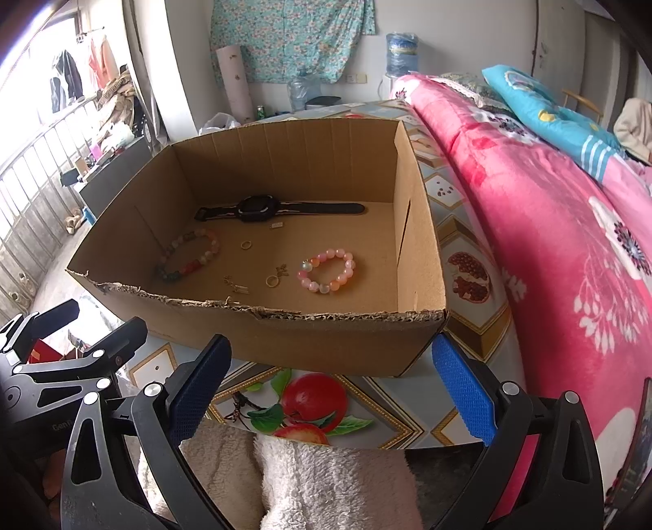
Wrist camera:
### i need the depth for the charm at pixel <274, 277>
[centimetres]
Along the camera's viewing axis, the charm at pixel <274, 277> is 24.8cm out.

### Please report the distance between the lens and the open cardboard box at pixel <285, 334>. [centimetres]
Relative to the camera, the open cardboard box at pixel <285, 334> sits at a depth of 12.0cm.

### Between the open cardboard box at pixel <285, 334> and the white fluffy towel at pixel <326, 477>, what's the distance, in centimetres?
From the open cardboard box at pixel <285, 334> to the white fluffy towel at pixel <326, 477> it is 13.5cm.

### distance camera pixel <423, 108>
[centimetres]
Seen from the camera, pixel <423, 108> lies at a depth of 56.2cm.

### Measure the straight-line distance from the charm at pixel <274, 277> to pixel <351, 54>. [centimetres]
The distance of the charm at pixel <274, 277> from pixel <351, 54> is about 216.8cm.

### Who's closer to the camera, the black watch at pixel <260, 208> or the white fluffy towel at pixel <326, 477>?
Looking at the black watch at pixel <260, 208> and the white fluffy towel at pixel <326, 477>, the camera sits closer to the white fluffy towel.

